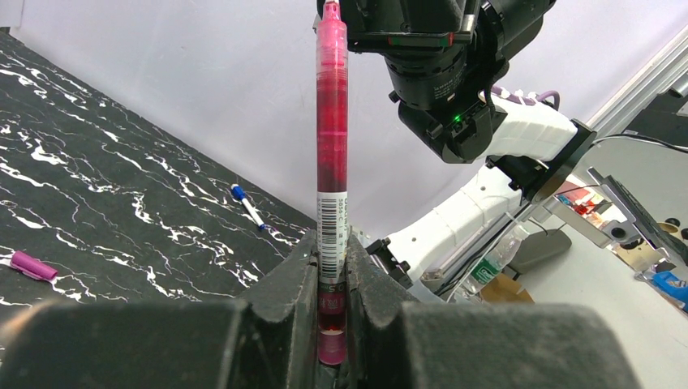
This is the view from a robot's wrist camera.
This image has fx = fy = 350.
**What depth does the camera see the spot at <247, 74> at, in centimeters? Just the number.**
68.4

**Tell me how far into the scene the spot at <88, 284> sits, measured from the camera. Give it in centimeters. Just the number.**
37.6

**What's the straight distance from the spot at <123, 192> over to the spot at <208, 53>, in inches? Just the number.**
12.7

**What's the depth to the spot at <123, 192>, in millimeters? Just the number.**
506

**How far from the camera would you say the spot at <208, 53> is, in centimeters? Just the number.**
67.1

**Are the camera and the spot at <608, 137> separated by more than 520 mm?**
Yes

